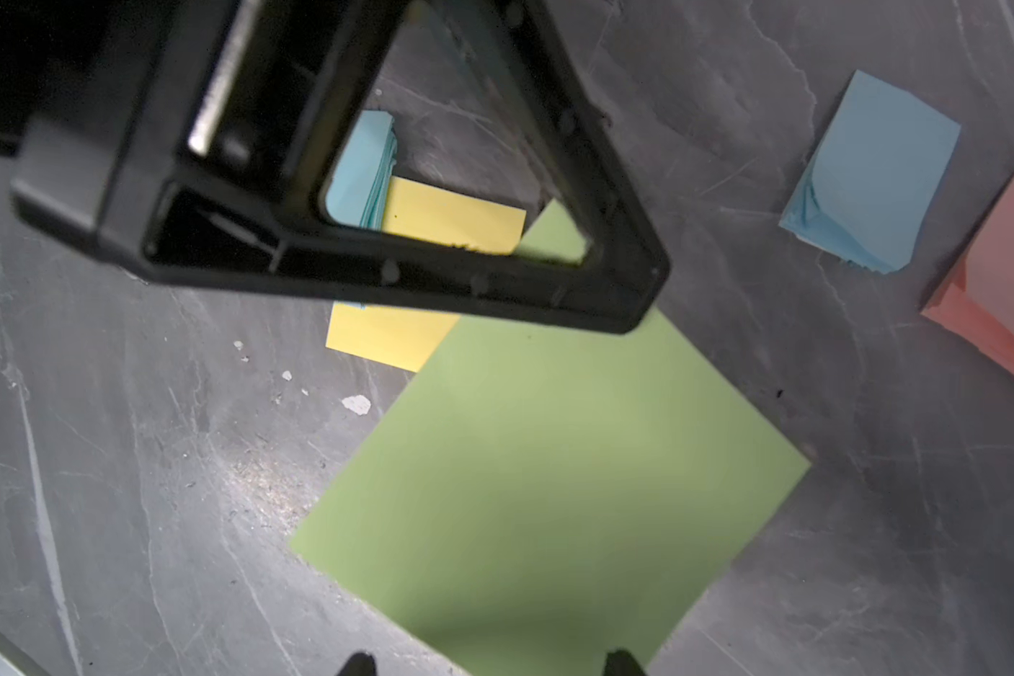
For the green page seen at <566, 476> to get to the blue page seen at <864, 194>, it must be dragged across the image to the right.
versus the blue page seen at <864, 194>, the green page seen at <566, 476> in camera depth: closer
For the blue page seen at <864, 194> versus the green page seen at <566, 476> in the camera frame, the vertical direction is up.
